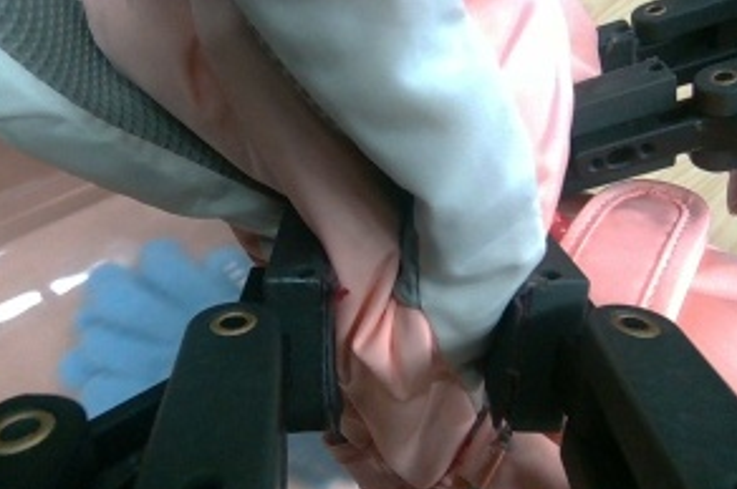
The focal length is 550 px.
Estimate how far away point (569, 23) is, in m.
0.105
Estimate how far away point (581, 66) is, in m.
0.108
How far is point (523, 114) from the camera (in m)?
0.076
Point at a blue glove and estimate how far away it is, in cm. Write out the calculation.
Location: (145, 301)
Endpoints: (71, 388), (190, 257)
Span in pixels = √((190 - 71)² + (388 - 257)²) = 177 px
Real span ≈ 7.3 cm
Distance = focal length × real span / span in pixels = 550 × 7.3 / 177 = 22.7 cm
